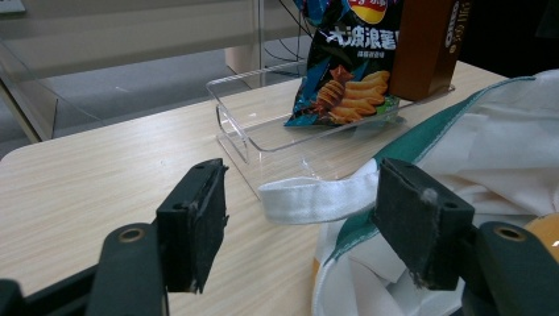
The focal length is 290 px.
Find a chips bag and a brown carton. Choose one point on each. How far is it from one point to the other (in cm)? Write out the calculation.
Chips bag: at (342, 95), depth ≈ 34.4 cm
Brown carton: at (434, 17), depth ≈ 27.4 cm
Offset across the image ≈ 9.5 cm
Depth offset = 34.4 - 27.4 = 7.0 cm
Distance = sqrt(offset across the image^2 + depth offset^2) = sqrt(9.5^2 + 7.0^2) = 11.8 cm
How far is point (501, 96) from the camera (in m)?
0.21
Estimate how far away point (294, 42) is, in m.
2.12
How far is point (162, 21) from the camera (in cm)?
135.1
